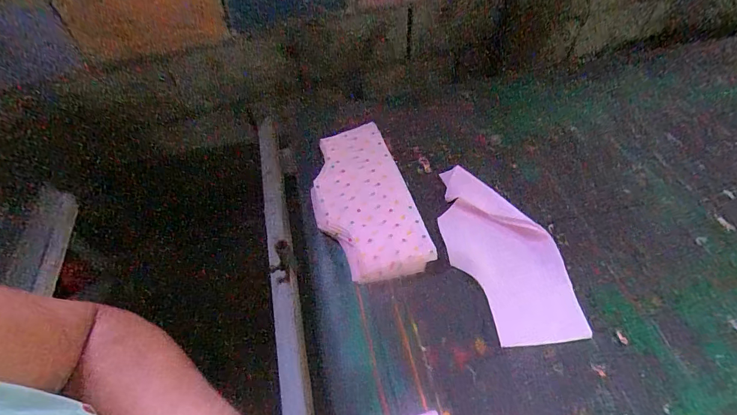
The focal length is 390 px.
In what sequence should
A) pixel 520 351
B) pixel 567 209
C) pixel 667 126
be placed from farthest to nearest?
pixel 667 126, pixel 567 209, pixel 520 351

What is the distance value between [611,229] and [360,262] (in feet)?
1.313

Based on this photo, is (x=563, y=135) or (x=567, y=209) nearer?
(x=567, y=209)

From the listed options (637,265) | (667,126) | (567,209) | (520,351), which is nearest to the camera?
(520,351)

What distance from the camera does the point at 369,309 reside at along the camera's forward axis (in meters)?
0.540

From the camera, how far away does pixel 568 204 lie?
0.640 meters

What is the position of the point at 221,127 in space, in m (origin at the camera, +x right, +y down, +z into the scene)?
(-0.187, -0.102, 0.491)

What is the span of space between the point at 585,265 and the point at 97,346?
0.608 metres

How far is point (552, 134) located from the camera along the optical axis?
2.414 feet

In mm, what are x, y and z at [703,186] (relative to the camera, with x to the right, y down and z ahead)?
(556, -34, 640)

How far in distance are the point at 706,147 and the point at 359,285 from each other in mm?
664

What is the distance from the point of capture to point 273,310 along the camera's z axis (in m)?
0.576

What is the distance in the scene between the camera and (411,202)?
0.611m

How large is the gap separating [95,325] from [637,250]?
27.14 inches

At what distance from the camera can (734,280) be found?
1.838 feet

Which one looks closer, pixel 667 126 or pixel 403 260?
pixel 403 260

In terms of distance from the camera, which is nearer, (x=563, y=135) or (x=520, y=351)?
(x=520, y=351)

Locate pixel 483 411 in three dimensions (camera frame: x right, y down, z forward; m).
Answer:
(0.137, 0.241, 0.457)

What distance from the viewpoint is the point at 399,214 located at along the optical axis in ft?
1.940

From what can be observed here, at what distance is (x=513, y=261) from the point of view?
1.847ft

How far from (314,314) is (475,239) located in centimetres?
26.7

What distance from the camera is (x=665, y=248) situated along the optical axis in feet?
1.918

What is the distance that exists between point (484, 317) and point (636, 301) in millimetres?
218
